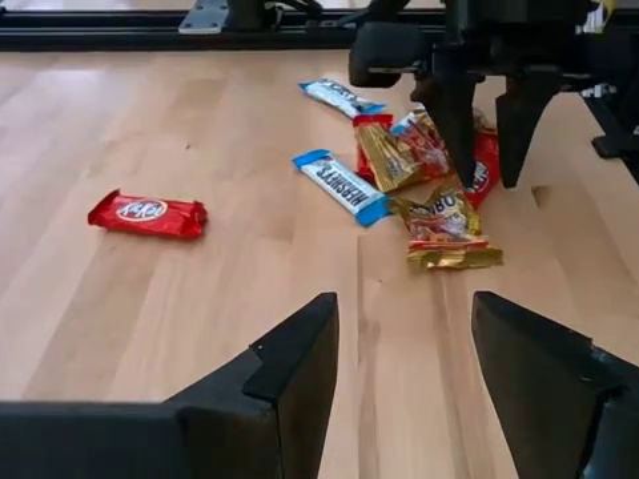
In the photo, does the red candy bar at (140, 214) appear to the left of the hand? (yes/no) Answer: yes
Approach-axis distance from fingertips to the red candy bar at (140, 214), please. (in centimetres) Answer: 20.4
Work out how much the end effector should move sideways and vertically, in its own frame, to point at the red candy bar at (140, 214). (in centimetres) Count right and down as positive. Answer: -17.4, 3.2
